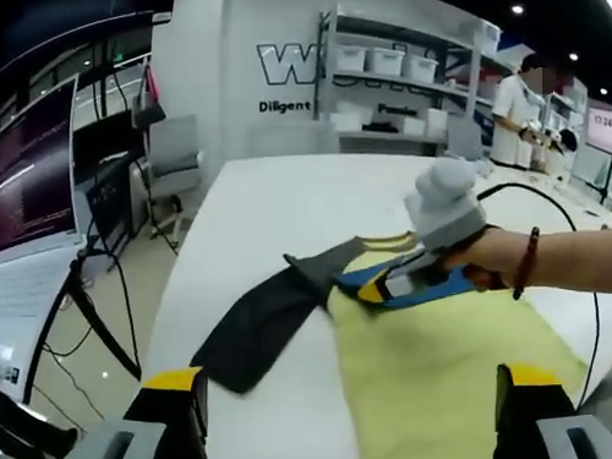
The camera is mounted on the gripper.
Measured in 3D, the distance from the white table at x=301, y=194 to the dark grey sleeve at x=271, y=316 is 44.2cm.
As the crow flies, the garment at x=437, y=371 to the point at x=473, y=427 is 8.5cm.
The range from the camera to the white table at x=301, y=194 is 71.6cm.
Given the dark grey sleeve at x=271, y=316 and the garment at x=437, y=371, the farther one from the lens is the dark grey sleeve.
